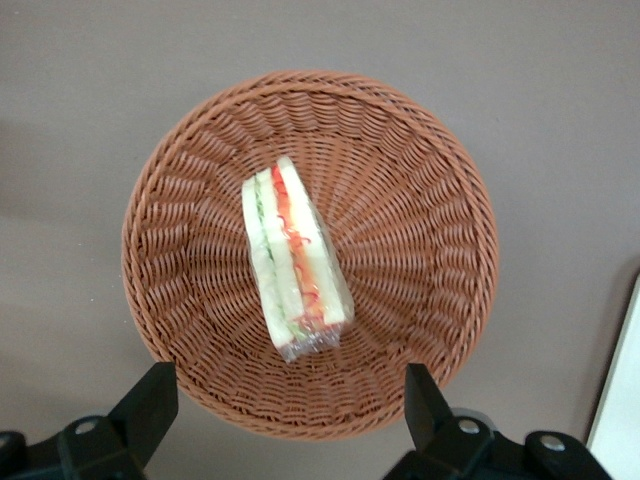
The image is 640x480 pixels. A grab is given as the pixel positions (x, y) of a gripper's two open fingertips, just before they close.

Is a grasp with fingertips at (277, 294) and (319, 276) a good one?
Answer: No

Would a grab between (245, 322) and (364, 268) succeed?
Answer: Yes

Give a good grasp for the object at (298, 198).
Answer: [[252, 315], [345, 246]]

